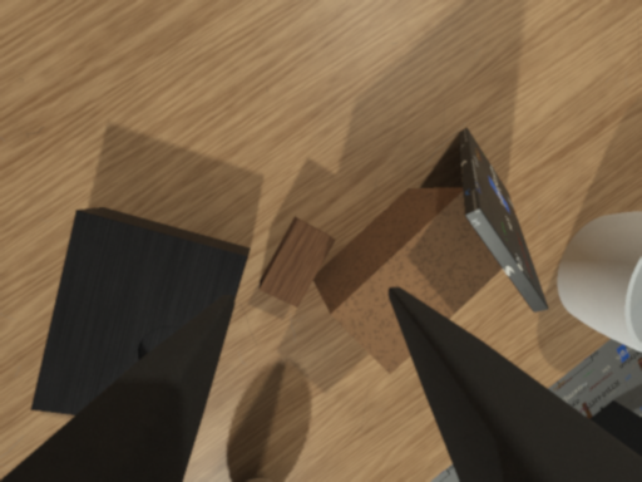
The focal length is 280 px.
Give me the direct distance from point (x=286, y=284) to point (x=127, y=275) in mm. 85
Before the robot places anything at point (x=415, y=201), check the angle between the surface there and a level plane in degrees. 90
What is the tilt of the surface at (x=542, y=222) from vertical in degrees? 90
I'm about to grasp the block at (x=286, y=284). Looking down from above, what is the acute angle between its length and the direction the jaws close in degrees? 58
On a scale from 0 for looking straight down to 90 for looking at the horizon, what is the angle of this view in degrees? 15
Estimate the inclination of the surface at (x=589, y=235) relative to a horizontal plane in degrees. 79
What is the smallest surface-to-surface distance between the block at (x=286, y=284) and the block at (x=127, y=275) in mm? 12
